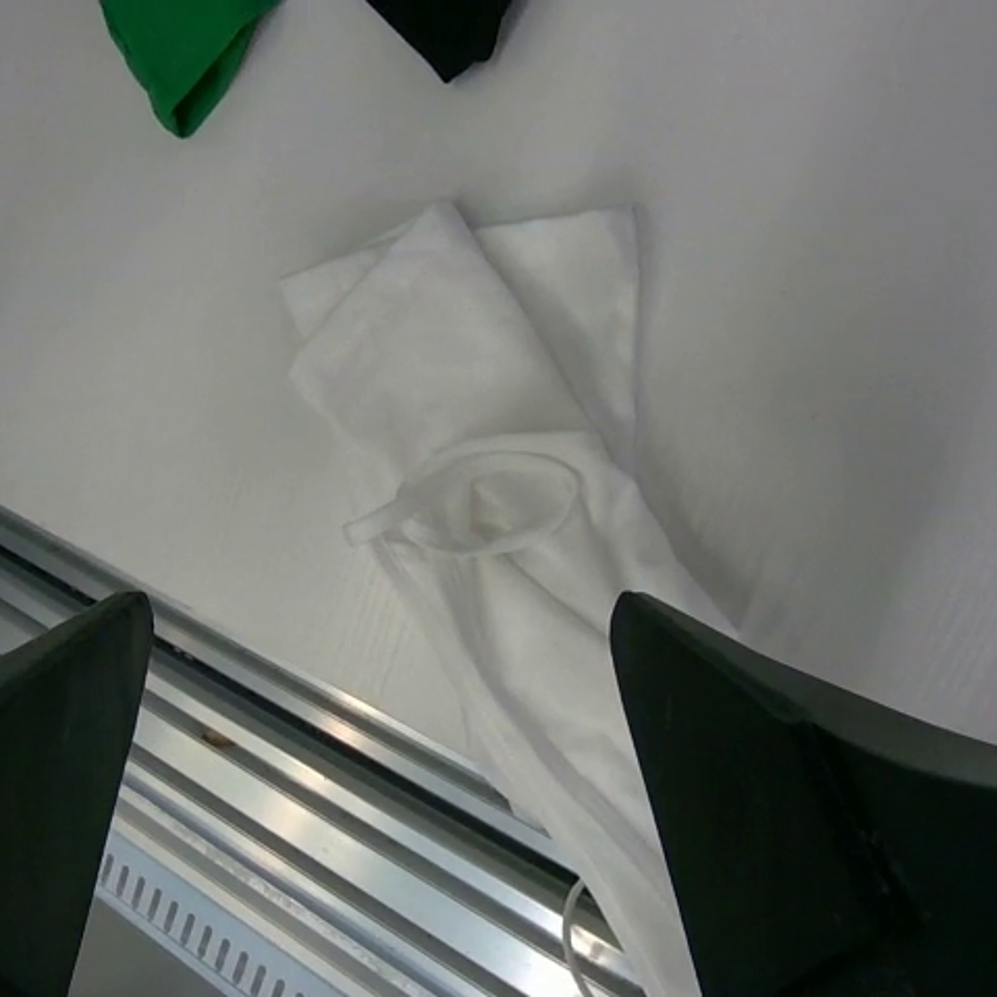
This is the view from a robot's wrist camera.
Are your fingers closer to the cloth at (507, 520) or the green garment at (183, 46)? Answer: The cloth.
